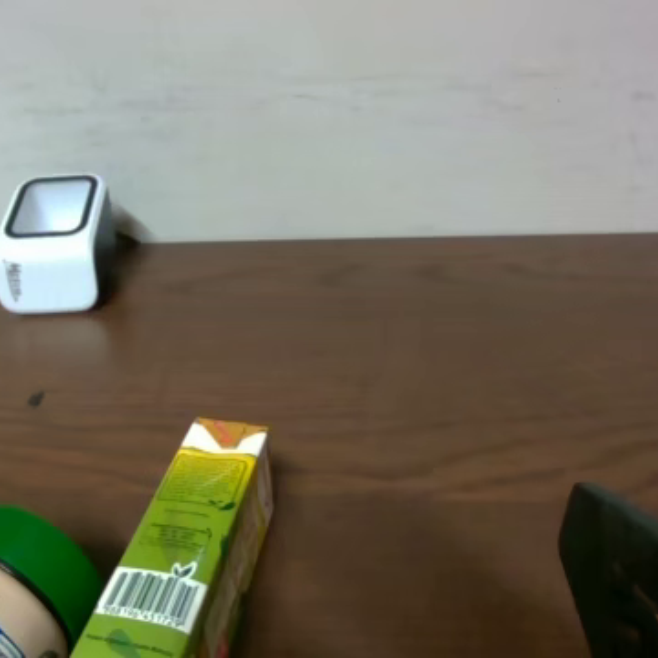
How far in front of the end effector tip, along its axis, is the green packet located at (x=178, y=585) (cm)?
7.9 centimeters
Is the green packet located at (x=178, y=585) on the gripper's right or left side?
left
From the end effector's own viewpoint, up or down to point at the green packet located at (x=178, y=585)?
down
